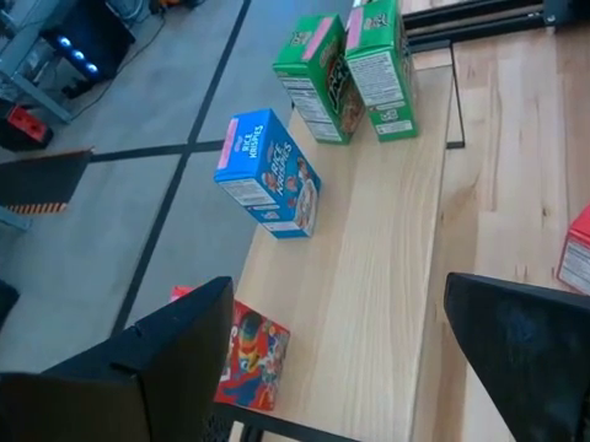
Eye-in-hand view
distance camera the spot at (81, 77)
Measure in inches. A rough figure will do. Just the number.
125

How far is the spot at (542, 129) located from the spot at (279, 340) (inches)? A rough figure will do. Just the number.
18

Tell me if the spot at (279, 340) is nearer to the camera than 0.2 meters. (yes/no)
No.

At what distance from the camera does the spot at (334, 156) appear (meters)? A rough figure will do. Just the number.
0.46

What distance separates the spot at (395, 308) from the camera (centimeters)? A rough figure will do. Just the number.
35

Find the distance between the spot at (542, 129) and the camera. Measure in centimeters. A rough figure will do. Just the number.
52

